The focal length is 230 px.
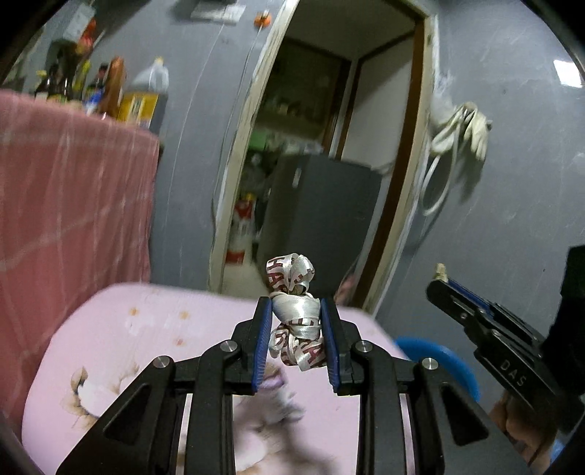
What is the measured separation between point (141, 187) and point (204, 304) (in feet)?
1.065

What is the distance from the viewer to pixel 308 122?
5.962 feet

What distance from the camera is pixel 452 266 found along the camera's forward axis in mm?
734

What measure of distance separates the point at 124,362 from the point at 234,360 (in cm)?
17.3

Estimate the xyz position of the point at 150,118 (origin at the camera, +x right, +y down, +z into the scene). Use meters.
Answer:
(-0.372, -0.330, 0.422)

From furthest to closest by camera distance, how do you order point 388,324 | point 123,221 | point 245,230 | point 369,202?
point 245,230 → point 369,202 → point 388,324 → point 123,221

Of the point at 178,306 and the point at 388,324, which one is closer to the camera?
the point at 178,306

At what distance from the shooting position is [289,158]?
4.120 ft

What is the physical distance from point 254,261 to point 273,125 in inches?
46.33

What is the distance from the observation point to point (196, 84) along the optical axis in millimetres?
486

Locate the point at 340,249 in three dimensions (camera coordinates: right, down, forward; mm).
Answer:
(266, 18, 1273)

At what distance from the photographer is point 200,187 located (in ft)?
1.996

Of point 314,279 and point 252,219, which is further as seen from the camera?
point 252,219

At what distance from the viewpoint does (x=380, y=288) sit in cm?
97.5

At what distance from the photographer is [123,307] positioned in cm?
21.2

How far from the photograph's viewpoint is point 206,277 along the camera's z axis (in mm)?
710

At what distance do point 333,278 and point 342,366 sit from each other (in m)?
1.283
